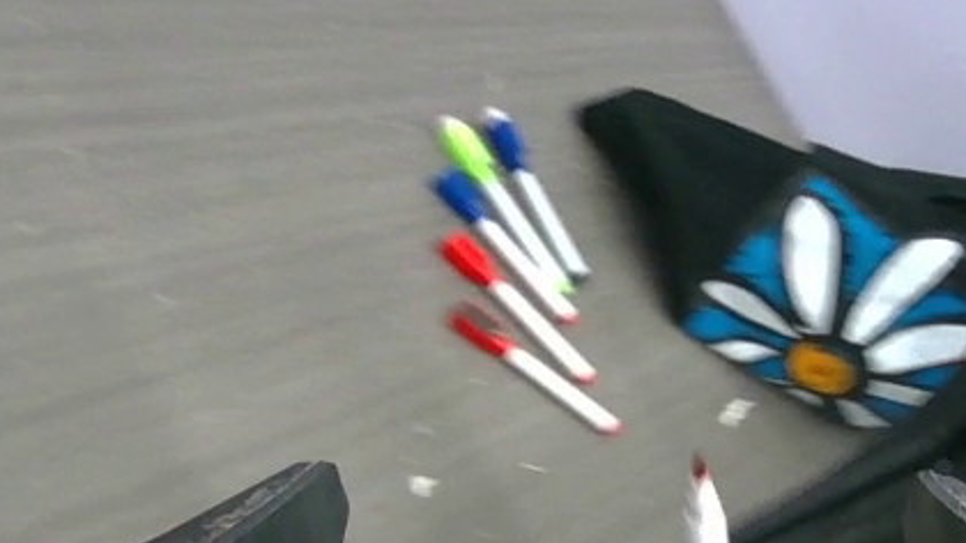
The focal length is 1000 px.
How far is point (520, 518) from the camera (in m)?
0.468
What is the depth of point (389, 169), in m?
0.506
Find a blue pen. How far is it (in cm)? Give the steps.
Location: (502, 136)
Edge pixels: (490, 109), (578, 282)
Span in the image = sqrt((578 - 490)^2 + (282 - 109)^2) = 194 px
Actual span: about 11.0 cm
Distance from the camera = focal length * actual span / span in the image = 1000 * 11.0 / 194 = 56.7 cm
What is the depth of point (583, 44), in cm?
67.1
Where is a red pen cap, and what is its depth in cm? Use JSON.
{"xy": [468, 258], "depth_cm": 50.3}
